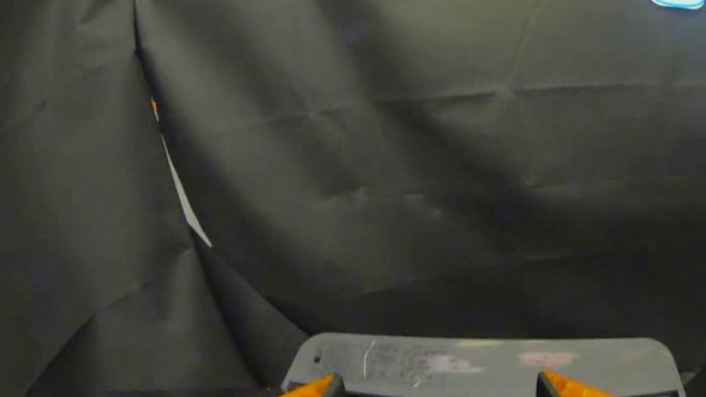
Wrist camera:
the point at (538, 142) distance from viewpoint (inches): 24.0
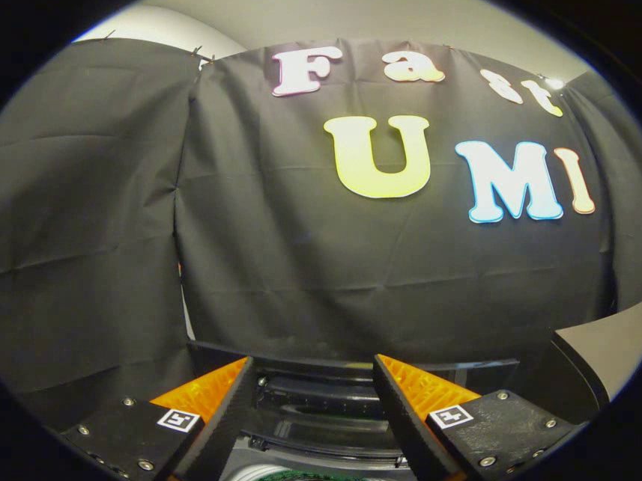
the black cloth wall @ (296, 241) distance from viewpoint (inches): 26.7
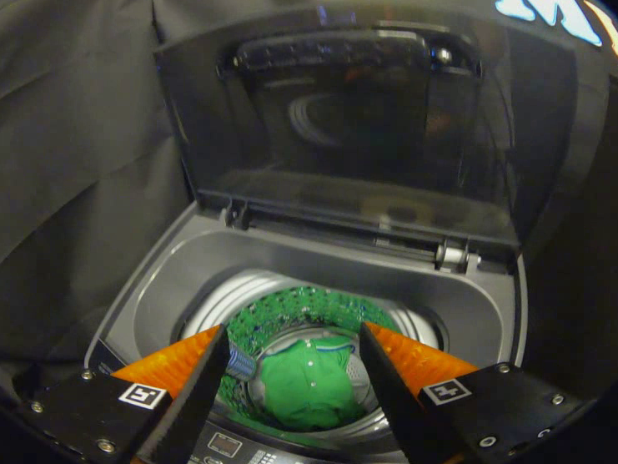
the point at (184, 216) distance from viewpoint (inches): 12.6
